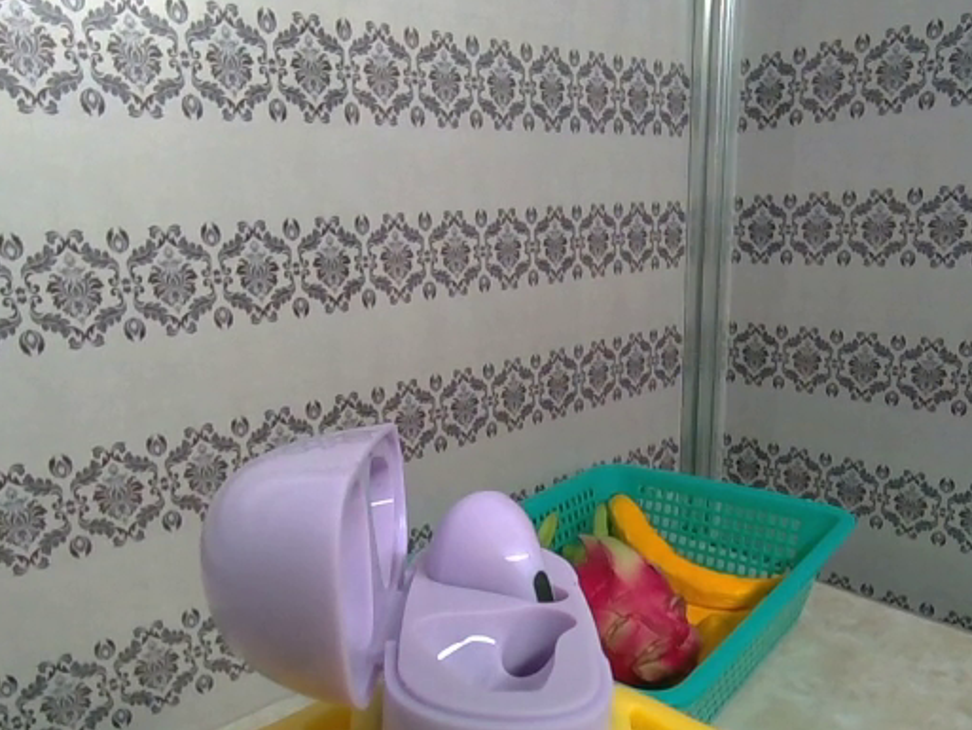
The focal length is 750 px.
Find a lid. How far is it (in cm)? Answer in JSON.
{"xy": [302, 543], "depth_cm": 6.6}
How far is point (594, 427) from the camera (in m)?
0.798
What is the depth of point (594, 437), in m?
0.802
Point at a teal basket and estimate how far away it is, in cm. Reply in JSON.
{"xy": [741, 529], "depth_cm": 70.5}
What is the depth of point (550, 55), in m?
0.658
